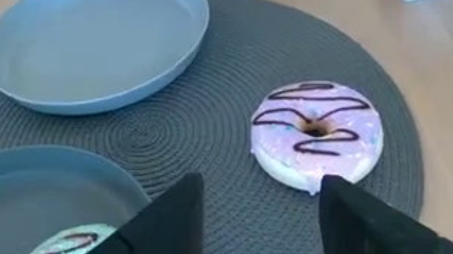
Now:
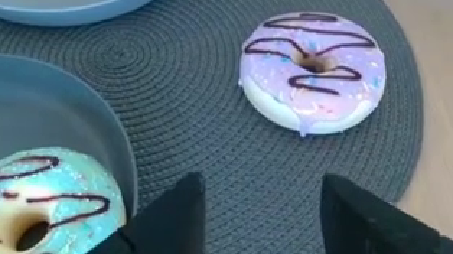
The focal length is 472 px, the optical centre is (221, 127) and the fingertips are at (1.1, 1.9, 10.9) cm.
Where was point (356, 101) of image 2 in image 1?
[356, 160]
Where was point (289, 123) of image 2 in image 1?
[298, 184]
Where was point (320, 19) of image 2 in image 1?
[319, 87]
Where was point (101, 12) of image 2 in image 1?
[126, 98]
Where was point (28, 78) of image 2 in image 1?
[65, 164]
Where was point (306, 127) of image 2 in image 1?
[314, 187]
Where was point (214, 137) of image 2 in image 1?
[233, 203]
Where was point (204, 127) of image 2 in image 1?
[223, 194]
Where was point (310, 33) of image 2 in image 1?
[311, 101]
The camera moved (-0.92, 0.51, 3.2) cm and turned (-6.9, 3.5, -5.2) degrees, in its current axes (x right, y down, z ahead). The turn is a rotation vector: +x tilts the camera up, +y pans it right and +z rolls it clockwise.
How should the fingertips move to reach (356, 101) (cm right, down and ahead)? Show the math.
Match in image 1: (356, 160)
Lens distortion: small
Corrected for the turn = (356, 160) rotated by (6.9, -3.5, 5.2) degrees = (324, 114)
Shift in x = 324 - 356 = -32 px
Pixels from centre = 324 - 221 = 103 px
Depth = (focal length * move right - pixels from centre * move ahead) / shift = (472 * (-0.92) - 103 * 3.2) / (-32) = (-434.24 - 329.6) / (-32) = -763.84 / (-32) = 23.9 cm
Right of the camera = (x - centre x) * depth / focal length = (356 - 221) * 23.9 / 472 = 6.8 cm
Down from the camera = (y - centre y) * depth / focal length = (101 - 127) * 23.9 / 472 = -1.3 cm
From the fingertips = (right, down, depth) - fingertips = (6.8, -1.3, 23.9) - (1.1, 1.9, 10.9) = (5.7, -3.2, 13.0) cm
Would closing now pinch that exact spot? no
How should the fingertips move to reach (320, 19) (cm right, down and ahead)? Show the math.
Match in image 1: (319, 87)
Lens distortion: small
Corrected for the turn = (319, 87) rotated by (6.9, -3.5, 5.2) degrees = (296, 38)
Shift in x = 296 - 320 = -24 px
Pixels from centre = 296 - 221 = 75 px
Depth = (focal length * move right - pixels from centre * move ahead) / shift = (472 * (-0.92) - 75 * 3.2) / (-24) = (-434.24 - 240) / (-24) = -674.24 / (-24) = 28.1 cm
Right of the camera = (x - centre x) * depth / focal length = (320 - 221) * 28.1 / 472 = 5.9 cm
Down from the camera = (y - centre y) * depth / focal length = (19 - 127) * 28.1 / 472 = -6.4 cm
From the fingertips = (right, down, depth) - fingertips = (5.9, -6.4, 28.1) - (1.1, 1.9, 10.9) = (4.8, -8.3, 17.2) cm
Would closing now pinch that exact spot? no
